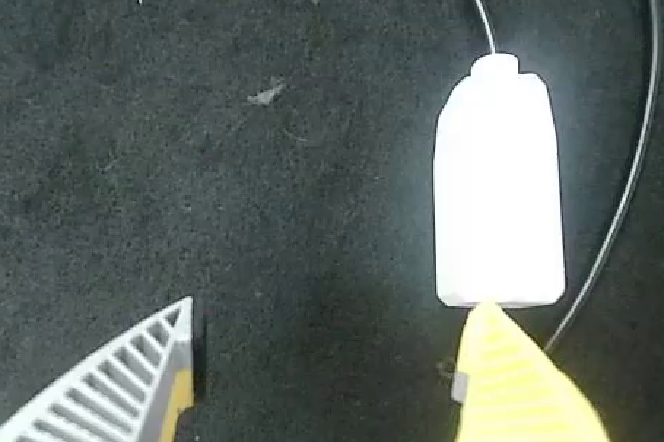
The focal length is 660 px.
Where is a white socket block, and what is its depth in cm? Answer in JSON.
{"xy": [498, 181], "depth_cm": 13.4}
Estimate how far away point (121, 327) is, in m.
0.162
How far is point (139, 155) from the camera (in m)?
0.166
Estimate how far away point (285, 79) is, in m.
0.166
